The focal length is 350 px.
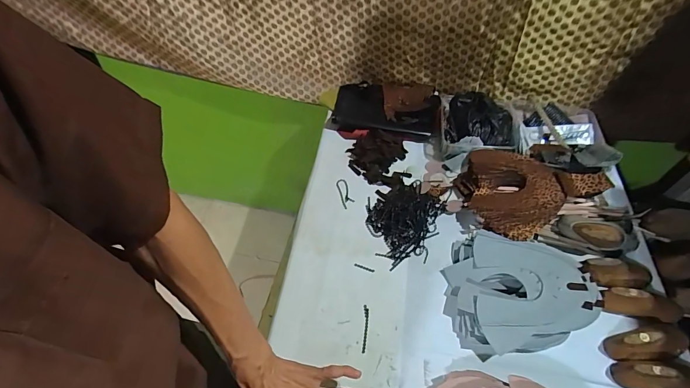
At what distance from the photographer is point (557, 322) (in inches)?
21.44

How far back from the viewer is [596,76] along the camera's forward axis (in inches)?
32.50

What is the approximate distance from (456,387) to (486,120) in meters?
0.538

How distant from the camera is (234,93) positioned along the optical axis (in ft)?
3.985

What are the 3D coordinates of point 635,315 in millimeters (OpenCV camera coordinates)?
(500, 209, 608)

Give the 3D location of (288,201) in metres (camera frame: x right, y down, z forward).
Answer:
(-0.245, 0.034, 1.532)

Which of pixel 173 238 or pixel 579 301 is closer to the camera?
pixel 173 238

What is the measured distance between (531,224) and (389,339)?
0.343 metres

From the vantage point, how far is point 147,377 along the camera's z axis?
0.300 metres

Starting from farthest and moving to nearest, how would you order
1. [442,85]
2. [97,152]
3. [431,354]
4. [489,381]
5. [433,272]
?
[442,85] > [433,272] > [431,354] > [489,381] > [97,152]

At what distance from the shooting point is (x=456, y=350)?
22.75 inches

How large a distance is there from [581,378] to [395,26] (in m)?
0.801

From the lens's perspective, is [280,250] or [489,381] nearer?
[489,381]

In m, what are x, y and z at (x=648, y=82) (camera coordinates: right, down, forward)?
(0.742, -0.273, 0.864)

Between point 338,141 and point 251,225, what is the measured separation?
2.958 ft

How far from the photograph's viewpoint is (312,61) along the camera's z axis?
3.243ft

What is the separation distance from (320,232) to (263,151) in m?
0.763

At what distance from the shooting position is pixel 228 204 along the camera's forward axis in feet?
5.484

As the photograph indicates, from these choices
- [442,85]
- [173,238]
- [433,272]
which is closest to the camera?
[173,238]

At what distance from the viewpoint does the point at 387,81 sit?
993 mm

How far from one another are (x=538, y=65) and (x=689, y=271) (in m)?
0.539

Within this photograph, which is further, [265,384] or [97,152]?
[265,384]

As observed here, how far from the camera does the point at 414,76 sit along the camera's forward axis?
965mm
